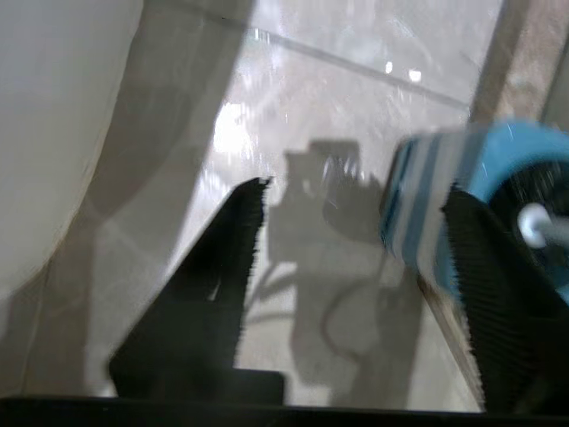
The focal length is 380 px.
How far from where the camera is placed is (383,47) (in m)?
0.30

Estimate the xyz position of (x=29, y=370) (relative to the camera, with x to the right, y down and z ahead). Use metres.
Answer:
(-0.213, 0.132, 0.338)

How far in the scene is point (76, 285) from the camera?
0.32 metres

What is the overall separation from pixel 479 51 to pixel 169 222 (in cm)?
29.0

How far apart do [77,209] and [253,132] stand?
14.5 cm

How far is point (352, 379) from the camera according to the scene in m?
0.35

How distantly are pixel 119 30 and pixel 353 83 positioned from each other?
6.64 inches

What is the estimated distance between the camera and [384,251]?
331mm

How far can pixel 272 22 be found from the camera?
281 millimetres

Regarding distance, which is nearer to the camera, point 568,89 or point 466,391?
point 568,89

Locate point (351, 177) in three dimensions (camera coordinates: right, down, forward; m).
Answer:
(0.055, -0.030, 0.314)

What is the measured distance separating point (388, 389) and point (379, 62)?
11.63 inches

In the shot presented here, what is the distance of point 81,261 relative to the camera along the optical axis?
313mm

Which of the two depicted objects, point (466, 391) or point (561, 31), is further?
point (466, 391)

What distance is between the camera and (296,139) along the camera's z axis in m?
0.30

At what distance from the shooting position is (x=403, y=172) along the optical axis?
0.29m

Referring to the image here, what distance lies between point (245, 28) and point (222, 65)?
1.25 inches

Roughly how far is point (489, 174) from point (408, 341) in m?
0.22

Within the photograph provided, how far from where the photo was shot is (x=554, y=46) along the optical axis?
0.26m

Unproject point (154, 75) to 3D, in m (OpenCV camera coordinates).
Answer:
(-0.093, -0.100, 0.284)
